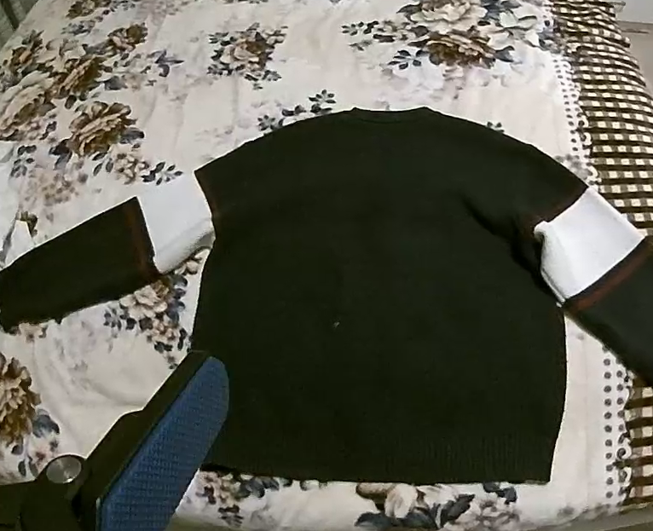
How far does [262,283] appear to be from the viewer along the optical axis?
74.4 centimetres

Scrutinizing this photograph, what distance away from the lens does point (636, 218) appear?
0.709 m

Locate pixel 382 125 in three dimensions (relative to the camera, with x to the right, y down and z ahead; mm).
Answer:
(89, -229, 846)

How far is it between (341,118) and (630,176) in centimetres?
49.9

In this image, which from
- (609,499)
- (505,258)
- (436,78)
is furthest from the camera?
(436,78)

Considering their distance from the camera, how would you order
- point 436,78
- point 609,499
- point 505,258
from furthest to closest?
point 436,78, point 505,258, point 609,499

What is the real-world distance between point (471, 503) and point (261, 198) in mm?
529

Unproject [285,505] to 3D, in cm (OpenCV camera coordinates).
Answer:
(-6.6, 30.6, 63.0)

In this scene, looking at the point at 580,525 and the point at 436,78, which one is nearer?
the point at 580,525

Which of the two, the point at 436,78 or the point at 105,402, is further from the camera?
the point at 436,78

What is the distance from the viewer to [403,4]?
1089 mm

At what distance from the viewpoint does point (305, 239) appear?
30.21 inches

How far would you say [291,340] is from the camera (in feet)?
2.298

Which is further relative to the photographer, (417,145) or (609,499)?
(417,145)

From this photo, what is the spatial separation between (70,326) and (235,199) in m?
0.338

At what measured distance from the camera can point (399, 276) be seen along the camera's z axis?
719mm

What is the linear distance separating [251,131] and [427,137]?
0.316 m

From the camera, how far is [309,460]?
0.639 metres

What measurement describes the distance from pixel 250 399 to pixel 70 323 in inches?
12.96

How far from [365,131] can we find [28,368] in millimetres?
685

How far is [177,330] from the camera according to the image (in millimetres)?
741

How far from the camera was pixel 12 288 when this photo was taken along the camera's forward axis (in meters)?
0.786

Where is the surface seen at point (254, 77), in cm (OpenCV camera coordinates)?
(-15.4, -36.7, 100.3)
